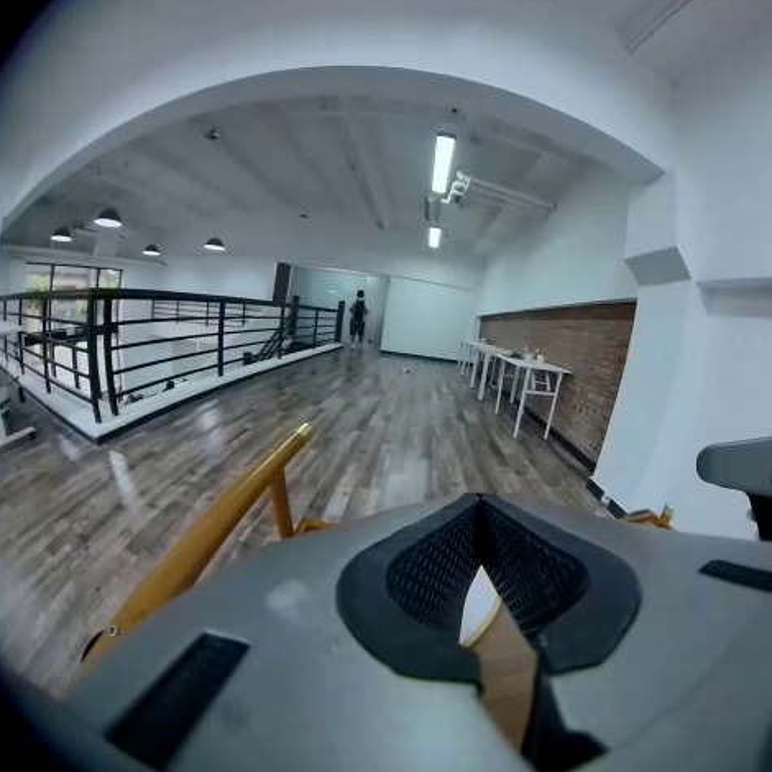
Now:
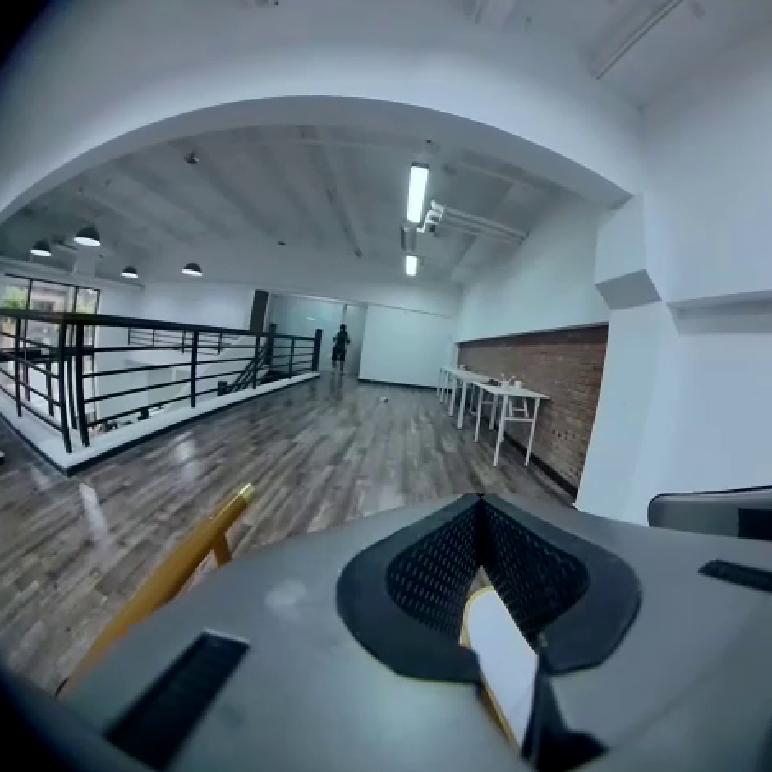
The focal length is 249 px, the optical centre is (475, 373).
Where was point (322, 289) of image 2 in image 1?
[344, 262]
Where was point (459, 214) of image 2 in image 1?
[484, 184]
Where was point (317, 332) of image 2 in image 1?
[340, 304]
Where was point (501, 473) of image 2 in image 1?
[521, 445]
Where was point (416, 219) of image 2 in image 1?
[441, 189]
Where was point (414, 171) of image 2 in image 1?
[440, 141]
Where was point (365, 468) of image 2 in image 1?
[390, 434]
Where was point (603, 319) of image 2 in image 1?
[631, 295]
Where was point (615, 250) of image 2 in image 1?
[646, 225]
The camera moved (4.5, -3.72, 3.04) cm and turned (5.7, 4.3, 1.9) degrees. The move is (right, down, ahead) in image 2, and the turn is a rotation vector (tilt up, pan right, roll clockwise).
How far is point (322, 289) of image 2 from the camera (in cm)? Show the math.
Match in image 1: (344, 262)
Lens distortion: too large to triangulate
Depth by eye ≈ 485.2 cm
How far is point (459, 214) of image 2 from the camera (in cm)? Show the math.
Match in image 1: (484, 184)
Lens distortion: too large to triangulate
Depth by eye ≈ 272.9 cm
